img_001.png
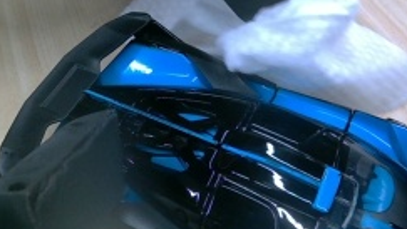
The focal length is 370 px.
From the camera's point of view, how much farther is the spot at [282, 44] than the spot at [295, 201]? Looks like 2.7cm.
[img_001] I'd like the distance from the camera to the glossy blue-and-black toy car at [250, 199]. About 8.7cm.
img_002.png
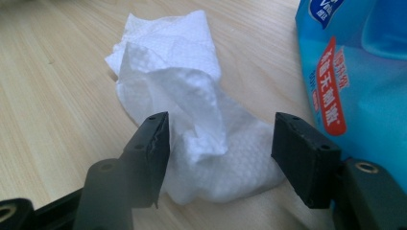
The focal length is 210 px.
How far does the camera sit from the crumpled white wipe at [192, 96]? Roughly 8.2cm from the viewpoint.
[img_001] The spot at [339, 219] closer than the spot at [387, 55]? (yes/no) yes
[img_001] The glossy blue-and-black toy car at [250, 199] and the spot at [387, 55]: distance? It comes to 7.2cm.
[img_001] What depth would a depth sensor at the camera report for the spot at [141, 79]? It's about 11.9cm away.
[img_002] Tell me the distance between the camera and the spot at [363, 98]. The spot at [363, 98] sits about 7.6cm away.
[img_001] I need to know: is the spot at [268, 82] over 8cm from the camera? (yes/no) yes
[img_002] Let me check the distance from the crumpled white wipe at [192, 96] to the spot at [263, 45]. Close to 10.5cm.
